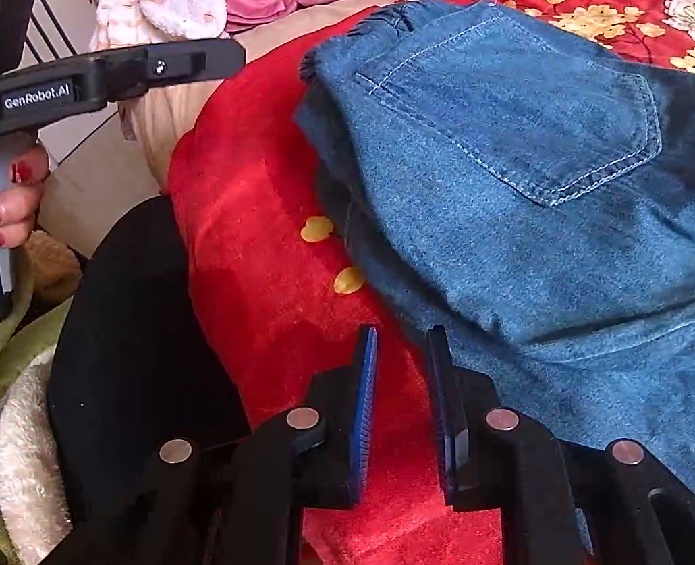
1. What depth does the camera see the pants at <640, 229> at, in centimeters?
Looks like 10.4 cm.
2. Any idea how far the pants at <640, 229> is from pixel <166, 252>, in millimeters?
approx 270 mm
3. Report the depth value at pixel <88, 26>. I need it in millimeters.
1784 mm, roughly.
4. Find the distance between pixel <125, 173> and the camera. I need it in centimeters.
Roughly 166.6 cm.
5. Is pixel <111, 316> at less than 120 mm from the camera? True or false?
False
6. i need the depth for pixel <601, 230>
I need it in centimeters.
11.1 cm, roughly.
